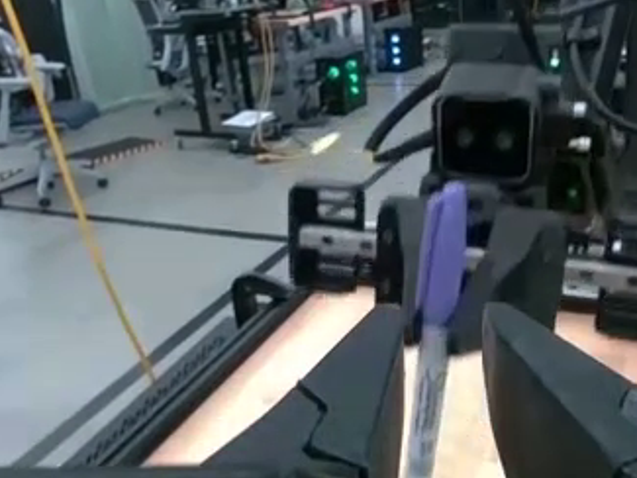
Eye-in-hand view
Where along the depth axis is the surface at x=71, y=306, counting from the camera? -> 2.8 meters
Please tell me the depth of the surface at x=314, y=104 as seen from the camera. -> 5.3 meters
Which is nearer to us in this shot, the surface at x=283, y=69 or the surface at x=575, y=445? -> the surface at x=575, y=445
